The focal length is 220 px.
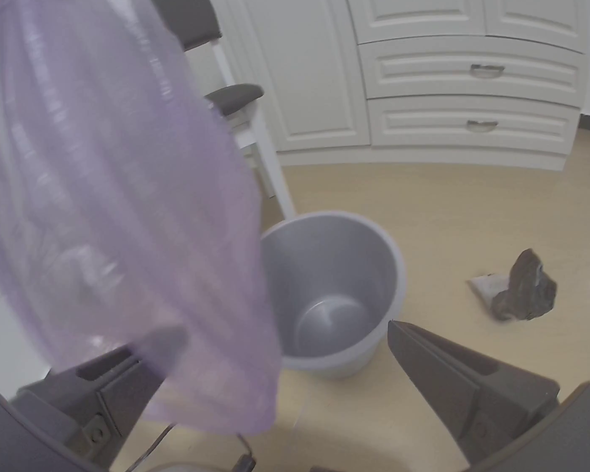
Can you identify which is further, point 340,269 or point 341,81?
point 341,81

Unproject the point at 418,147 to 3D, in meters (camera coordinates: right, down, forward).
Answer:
(0.465, -0.321, 0.712)

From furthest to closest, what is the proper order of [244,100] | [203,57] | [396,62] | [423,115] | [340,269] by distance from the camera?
[203,57]
[423,115]
[396,62]
[340,269]
[244,100]

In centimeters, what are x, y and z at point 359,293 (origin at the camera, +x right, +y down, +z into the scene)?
(12.8, 11.5, 42.5)

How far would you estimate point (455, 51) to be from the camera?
41.3cm

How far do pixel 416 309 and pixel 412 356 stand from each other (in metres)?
0.41

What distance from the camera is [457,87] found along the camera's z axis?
1.608ft

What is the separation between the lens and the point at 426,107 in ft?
1.92

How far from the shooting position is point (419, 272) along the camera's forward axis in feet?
1.55

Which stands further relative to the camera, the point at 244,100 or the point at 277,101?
the point at 277,101

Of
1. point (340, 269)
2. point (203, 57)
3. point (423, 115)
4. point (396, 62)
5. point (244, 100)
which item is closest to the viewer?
point (244, 100)

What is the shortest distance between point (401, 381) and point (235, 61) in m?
1.08

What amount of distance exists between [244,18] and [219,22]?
0.367ft

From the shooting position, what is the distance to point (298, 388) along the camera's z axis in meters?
0.38

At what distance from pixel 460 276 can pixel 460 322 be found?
0.11 m

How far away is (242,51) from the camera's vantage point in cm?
63.6

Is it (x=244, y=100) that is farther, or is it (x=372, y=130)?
(x=372, y=130)

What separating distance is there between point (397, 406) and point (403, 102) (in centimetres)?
81.2

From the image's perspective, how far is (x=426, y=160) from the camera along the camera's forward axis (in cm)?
73.6

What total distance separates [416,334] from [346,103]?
79.9 centimetres

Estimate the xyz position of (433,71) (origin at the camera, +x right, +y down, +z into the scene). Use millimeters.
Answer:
(427, -484, 488)

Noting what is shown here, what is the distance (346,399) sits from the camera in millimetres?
343

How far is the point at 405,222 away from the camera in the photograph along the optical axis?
587 mm
